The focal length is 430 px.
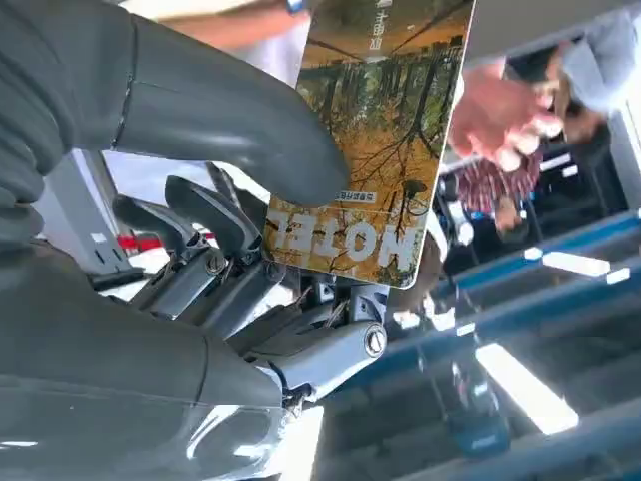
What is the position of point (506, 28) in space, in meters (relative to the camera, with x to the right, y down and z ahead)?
(0.159, -0.181, 0.361)

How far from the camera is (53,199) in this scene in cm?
129.6

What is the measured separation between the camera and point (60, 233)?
1.296m

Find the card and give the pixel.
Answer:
(370, 129)

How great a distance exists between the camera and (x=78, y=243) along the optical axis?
129.0 centimetres

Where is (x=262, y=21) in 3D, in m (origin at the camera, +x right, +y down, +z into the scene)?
(-0.079, -0.303, 0.603)

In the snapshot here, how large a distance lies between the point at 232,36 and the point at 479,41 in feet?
1.204

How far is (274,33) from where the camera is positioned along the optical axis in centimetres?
61.5

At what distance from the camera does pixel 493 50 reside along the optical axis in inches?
14.15

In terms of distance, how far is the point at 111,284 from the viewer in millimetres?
1276

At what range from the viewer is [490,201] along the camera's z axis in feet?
9.619

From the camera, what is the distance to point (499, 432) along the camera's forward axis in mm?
2075
